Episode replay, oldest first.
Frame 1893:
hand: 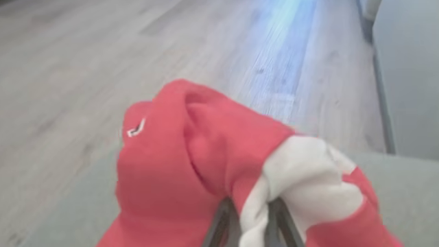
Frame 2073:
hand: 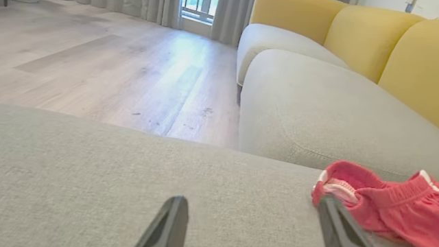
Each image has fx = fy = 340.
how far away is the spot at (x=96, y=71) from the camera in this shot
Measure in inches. The depth is 70.1 in.
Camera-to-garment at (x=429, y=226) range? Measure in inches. Close to 10.0 in.
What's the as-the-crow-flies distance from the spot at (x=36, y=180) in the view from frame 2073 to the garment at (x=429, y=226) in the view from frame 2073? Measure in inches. roughly 12.6 in
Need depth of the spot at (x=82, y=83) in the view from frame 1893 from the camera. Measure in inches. Looks like 47.3 in.
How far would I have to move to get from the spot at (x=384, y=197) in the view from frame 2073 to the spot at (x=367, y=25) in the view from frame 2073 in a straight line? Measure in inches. roughly 74.3 in
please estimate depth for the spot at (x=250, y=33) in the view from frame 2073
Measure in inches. About 88.0 in.
